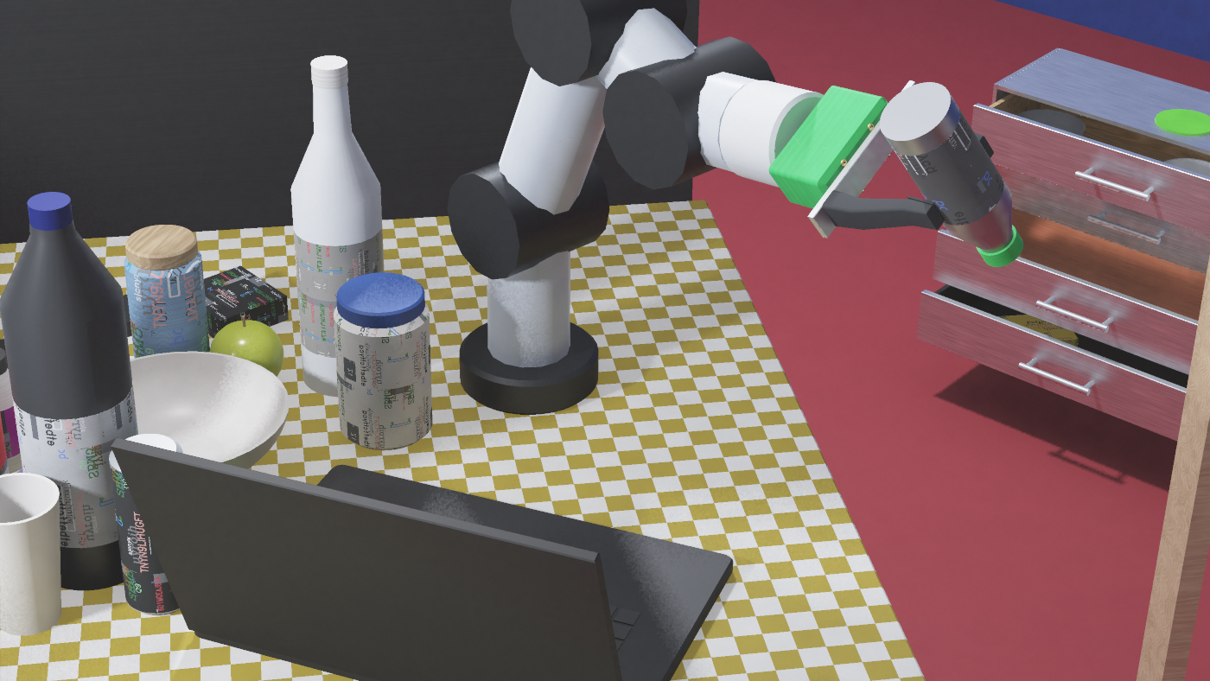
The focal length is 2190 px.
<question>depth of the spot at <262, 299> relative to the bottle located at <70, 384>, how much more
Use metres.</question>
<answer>0.44 meters.</answer>
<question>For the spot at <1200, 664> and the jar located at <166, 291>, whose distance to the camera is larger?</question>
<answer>The spot at <1200, 664>.</answer>
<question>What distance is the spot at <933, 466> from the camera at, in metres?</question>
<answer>3.43 meters.</answer>
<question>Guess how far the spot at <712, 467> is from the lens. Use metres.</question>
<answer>1.83 meters.</answer>
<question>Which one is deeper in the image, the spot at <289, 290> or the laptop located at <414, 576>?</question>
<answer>The spot at <289, 290>.</answer>
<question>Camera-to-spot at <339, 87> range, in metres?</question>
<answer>1.80 meters.</answer>
